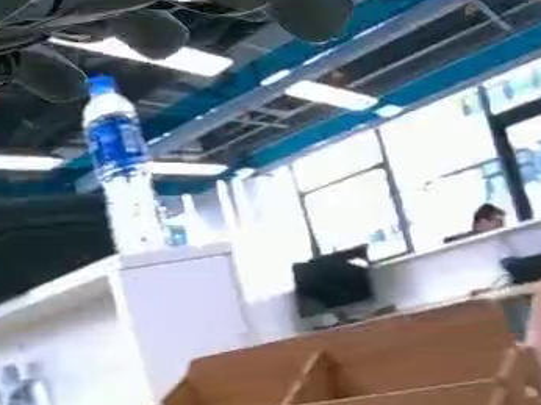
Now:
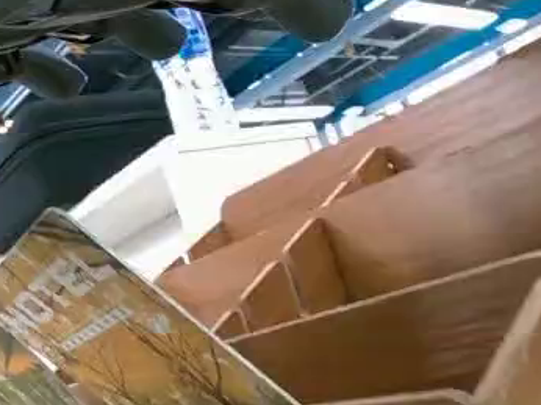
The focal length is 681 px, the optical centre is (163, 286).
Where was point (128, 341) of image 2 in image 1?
out of view
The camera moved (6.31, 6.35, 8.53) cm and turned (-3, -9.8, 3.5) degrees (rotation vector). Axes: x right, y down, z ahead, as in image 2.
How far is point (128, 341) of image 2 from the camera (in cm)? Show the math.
Match in image 1: out of view, so can't triangulate
Depth: about 13.6 cm
